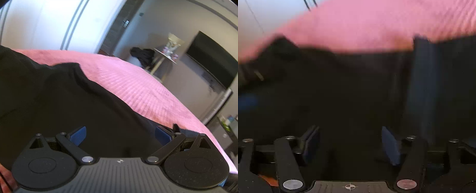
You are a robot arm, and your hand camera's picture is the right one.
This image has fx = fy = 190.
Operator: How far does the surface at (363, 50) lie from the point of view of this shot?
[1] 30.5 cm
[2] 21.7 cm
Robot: 1
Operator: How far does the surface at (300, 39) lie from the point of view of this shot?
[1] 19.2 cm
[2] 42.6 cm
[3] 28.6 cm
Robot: 2
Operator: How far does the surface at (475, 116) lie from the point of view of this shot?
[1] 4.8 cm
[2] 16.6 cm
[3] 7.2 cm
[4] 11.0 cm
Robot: 2
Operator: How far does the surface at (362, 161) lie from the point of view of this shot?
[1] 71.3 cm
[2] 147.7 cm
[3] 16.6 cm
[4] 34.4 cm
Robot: 3
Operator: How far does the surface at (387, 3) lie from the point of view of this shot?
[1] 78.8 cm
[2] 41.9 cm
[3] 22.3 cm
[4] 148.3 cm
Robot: 2
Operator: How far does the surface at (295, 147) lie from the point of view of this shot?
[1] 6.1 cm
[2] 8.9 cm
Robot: 2
